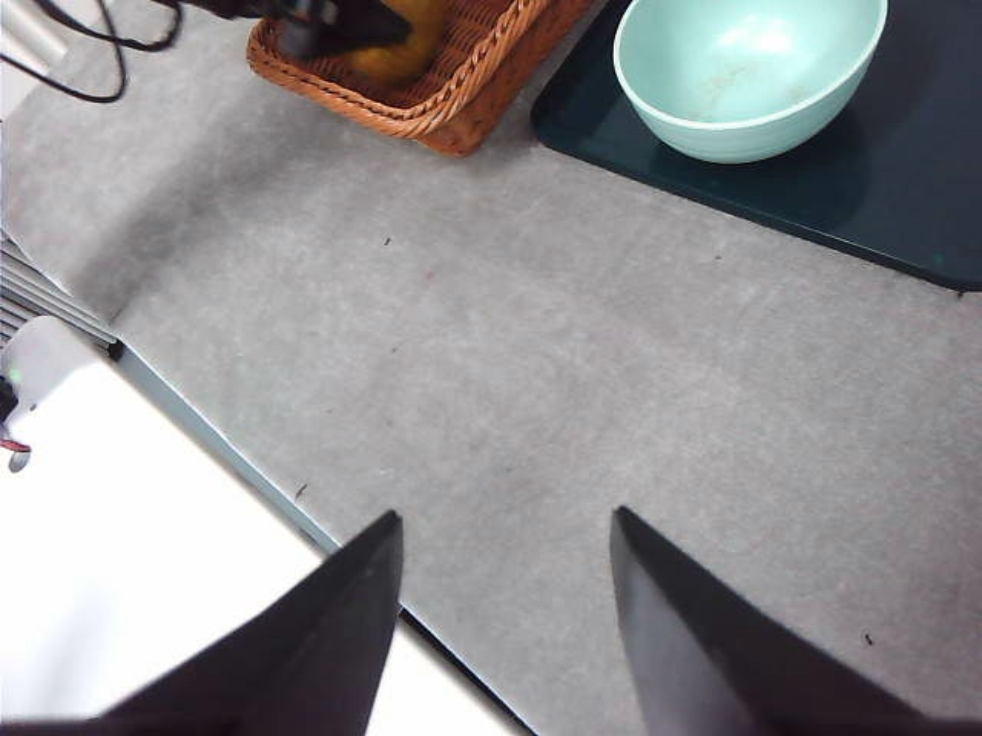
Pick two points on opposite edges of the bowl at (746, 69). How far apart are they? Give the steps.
Real size ≈ 10.3 cm
Opposite edges: (619, 82), (861, 82)
Size in the image = 861 − 619 = 242 px
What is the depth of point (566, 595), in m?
0.30
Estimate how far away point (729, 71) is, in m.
0.37
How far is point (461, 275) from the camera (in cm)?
39.4
